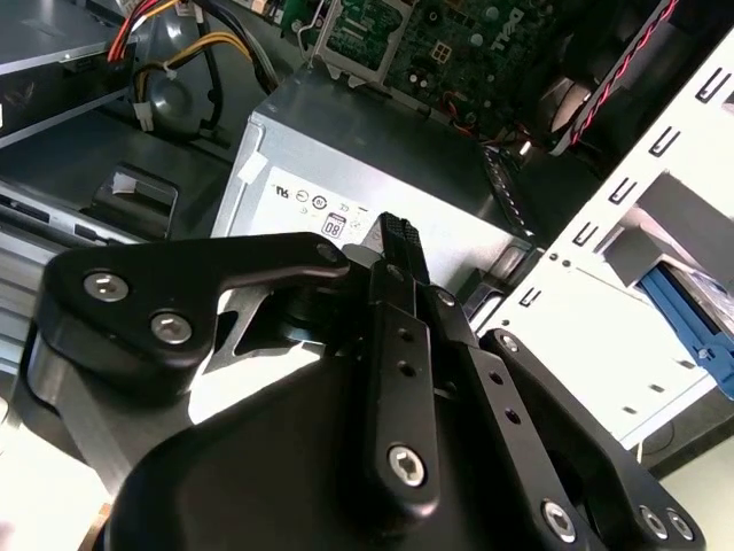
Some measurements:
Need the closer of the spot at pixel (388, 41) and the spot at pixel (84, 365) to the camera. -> The spot at pixel (84, 365).
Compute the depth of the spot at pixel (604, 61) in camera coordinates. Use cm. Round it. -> 19cm.
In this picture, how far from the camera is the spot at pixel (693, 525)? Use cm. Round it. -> 8cm.
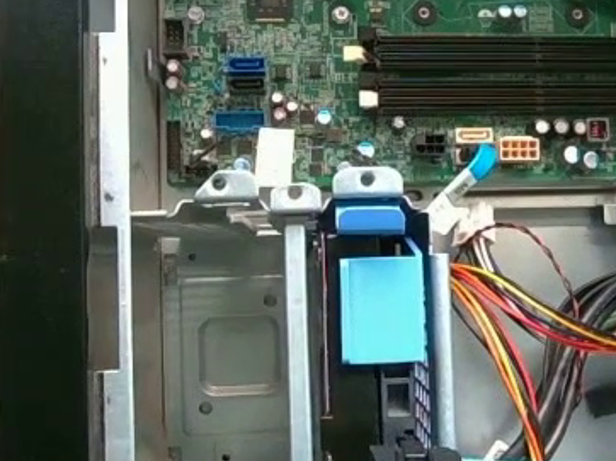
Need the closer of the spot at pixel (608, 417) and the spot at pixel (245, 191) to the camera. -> The spot at pixel (245, 191).
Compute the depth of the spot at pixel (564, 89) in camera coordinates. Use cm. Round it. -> 30cm.
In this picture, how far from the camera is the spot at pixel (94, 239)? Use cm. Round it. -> 15cm.
